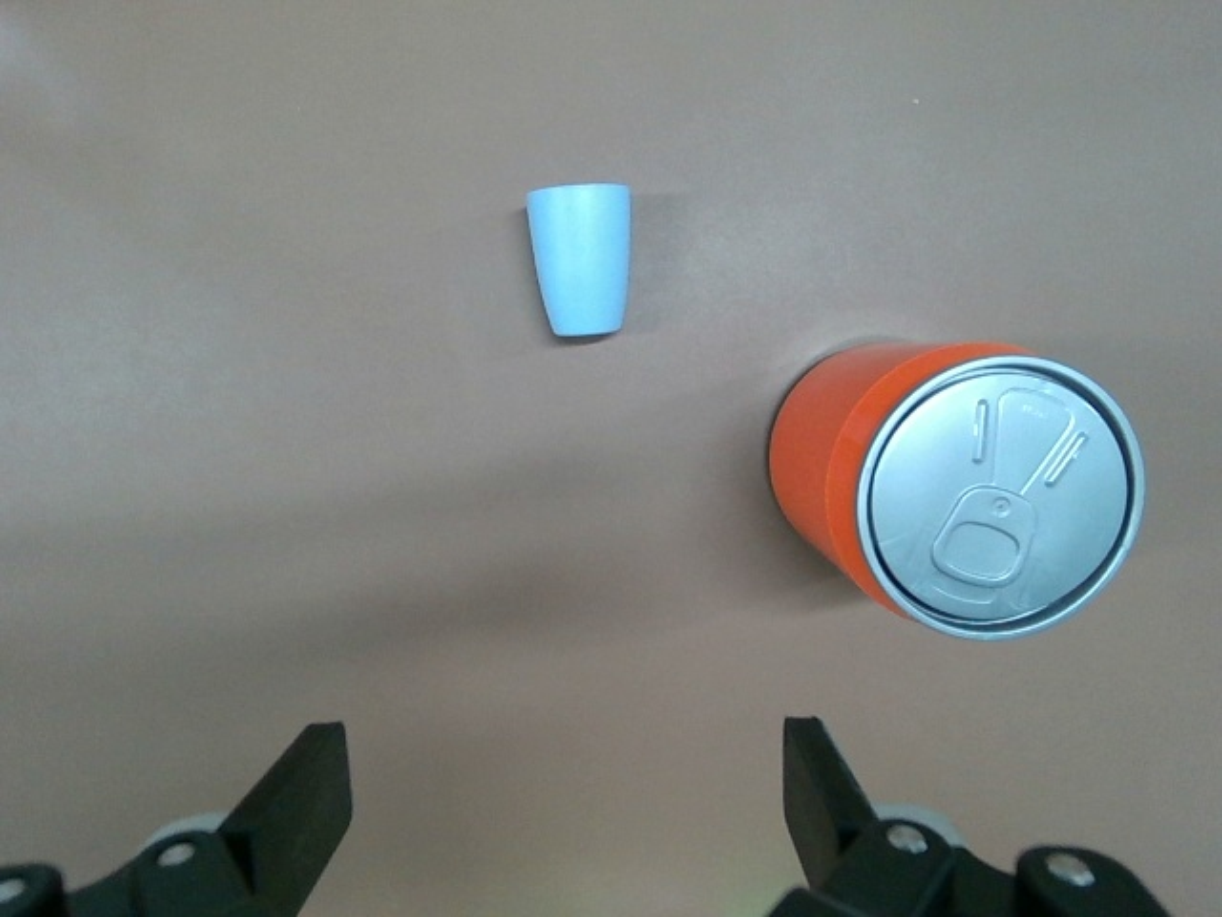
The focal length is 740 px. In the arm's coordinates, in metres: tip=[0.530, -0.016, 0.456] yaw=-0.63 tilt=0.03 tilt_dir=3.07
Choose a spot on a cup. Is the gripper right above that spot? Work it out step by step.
Cup: pixel (579, 220)
Where the gripper would land: (613, 457)
Offset right in the image: about -0.021 m
Offset up in the image: about 0.181 m
Image right, in the arm's axes = (cos(yaw), sin(yaw)) = (cos(-0.63), sin(-0.63)) = (0.808, -0.589)
Image up, in the arm's axes = (-sin(yaw), cos(yaw)) = (0.589, 0.808)
Move = offset right * image right + offset up * image up = -0.021 * (0.808, -0.589) + 0.181 * (0.589, 0.808) = (0.090, 0.159) m
Target = tip + move = (0.530, -0.016) + (0.090, 0.159) = (0.620, 0.143) m
Length of the move = sqrt(0.090^2 + 0.159^2) = 0.183 m
Lined up (within 0.02 m)? 0.183 >= 0.02, so no
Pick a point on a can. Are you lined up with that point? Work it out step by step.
Can: pixel (965, 476)
Where the gripper would land: (613, 457)
Offset right in the image: about 0.207 m
Offset up in the image: about 0.013 m (as if seen from straight overhead; perspective puts the point's pixel below the landing spot)
Image right, in the arm's axes = (cos(yaw), sin(yaw)) = (cos(-0.63), sin(-0.63)) = (0.808, -0.589)
Image up, in the arm's axes = (-sin(yaw), cos(yaw)) = (0.589, 0.808)
Move = offset right * image right + offset up * image up = 0.207 * (0.808, -0.589) + 0.013 * (0.589, 0.808) = (0.175, -0.111) m
Target = tip + move = (0.530, -0.016) + (0.175, -0.111) = (0.705, -0.127) m
Length of the move = sqrt(0.175^2 + (-0.111)^2) = 0.207 m
Lined up (within 0.02 m)? 0.207 >= 0.02, so no
